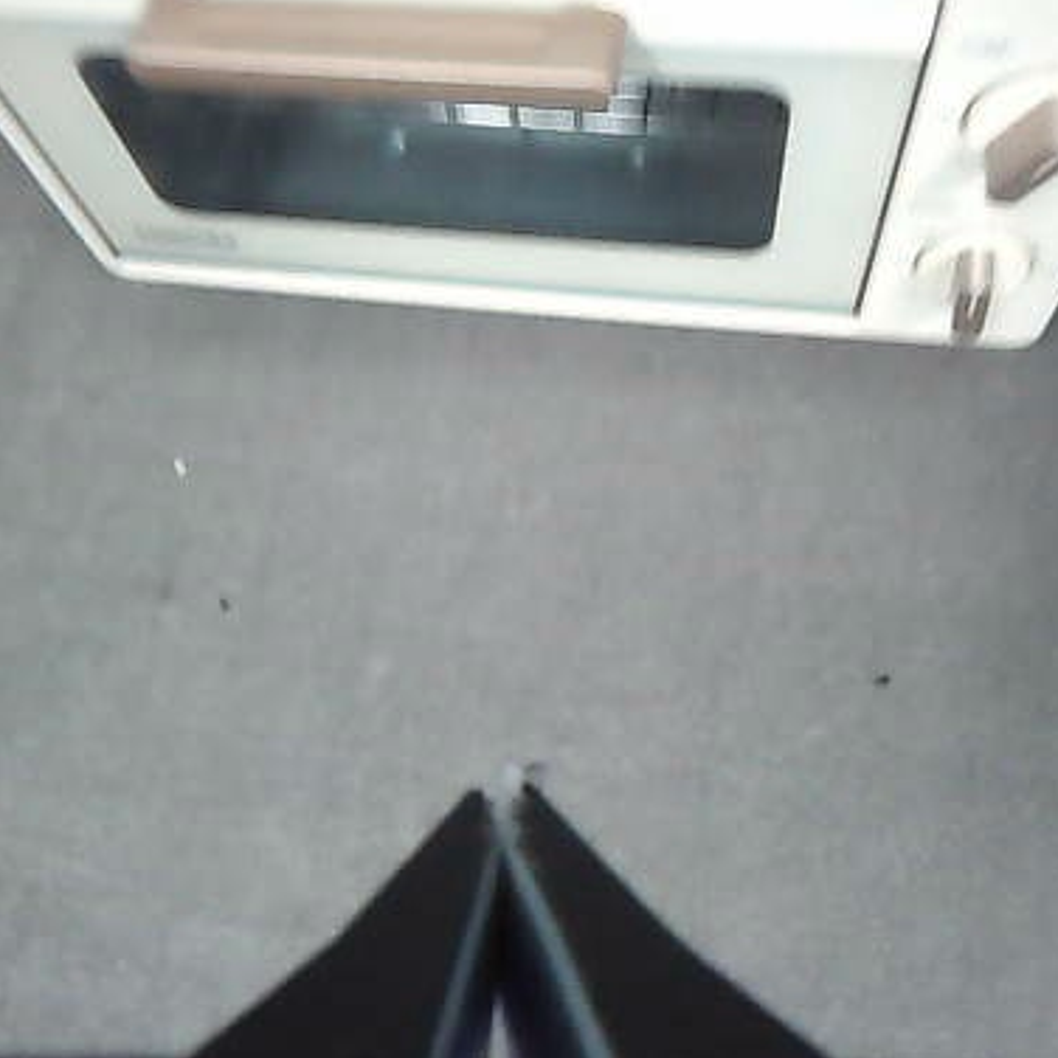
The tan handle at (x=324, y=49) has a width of 2.3 cm.
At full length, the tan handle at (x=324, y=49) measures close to 13.0 cm.
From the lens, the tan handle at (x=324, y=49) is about 33.5 cm away.
